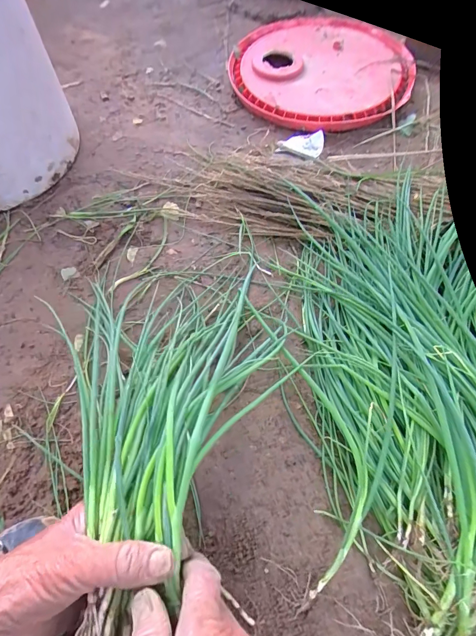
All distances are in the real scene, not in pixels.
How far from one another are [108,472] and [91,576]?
6.1cm

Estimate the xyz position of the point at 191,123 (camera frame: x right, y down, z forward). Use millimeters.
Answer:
(-74, -311, 595)

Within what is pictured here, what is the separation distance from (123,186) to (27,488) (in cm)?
40.3

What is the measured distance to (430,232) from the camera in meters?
0.42

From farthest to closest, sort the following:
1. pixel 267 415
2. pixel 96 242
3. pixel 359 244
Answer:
pixel 96 242, pixel 359 244, pixel 267 415

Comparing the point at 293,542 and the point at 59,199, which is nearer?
the point at 293,542

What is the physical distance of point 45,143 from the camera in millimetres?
497

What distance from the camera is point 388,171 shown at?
552 millimetres

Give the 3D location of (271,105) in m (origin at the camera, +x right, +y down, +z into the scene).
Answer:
(0.051, -0.331, 0.579)

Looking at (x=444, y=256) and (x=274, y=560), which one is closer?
(x=274, y=560)

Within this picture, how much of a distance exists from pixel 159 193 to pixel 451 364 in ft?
1.39

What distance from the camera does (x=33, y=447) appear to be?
0.38 metres

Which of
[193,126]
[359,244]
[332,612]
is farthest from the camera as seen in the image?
[193,126]

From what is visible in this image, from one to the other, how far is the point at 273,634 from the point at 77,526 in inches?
7.54

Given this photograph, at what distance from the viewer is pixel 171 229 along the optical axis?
1.660 feet

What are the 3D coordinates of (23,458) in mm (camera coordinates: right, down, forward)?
(-217, 142, 376)

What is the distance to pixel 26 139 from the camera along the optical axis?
0.47 m

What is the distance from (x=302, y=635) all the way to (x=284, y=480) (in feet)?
0.38

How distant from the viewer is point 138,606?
0.20 metres

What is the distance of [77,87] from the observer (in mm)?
626

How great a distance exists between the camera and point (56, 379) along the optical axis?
413 mm

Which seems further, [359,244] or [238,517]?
[359,244]

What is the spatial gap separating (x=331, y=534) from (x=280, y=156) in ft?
1.57
